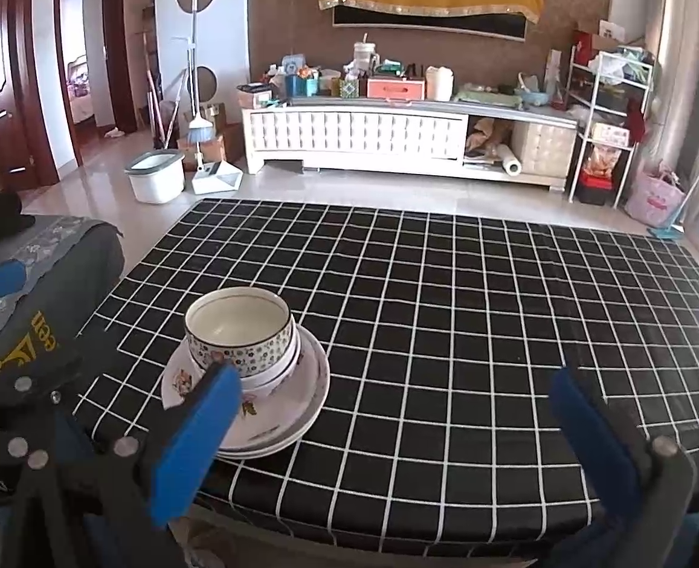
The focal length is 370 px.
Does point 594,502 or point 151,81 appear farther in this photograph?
point 151,81

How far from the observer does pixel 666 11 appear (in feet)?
3.045

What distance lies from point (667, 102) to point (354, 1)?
1.759 m

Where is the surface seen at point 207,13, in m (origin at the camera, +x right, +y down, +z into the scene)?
(-0.934, -1.610, 1.691)

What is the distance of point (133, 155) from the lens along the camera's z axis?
2475mm

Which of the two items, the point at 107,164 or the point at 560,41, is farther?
the point at 107,164

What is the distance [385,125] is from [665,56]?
1.594 m

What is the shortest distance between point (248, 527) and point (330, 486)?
0.136 meters

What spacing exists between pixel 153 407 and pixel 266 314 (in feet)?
0.662

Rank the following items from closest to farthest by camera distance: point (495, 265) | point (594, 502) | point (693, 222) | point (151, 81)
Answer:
1. point (594, 502)
2. point (495, 265)
3. point (693, 222)
4. point (151, 81)

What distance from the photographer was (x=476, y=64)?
66.12 inches

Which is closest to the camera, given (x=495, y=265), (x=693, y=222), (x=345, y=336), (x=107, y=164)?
(x=345, y=336)

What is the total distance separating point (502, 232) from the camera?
66.2 cm

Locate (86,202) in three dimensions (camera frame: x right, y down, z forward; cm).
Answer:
(-172.1, -48.0, 189.7)

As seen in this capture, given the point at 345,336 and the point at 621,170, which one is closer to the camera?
the point at 345,336

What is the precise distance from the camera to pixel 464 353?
45.0cm

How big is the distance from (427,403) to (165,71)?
2.560 m

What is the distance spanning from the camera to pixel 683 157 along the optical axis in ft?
4.400

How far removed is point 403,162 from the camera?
1802 millimetres

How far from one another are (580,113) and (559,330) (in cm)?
163.7

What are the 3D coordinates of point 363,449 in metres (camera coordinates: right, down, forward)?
(0.011, 0.172, 0.356)

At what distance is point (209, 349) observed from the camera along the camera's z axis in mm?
297

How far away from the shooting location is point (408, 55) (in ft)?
5.673
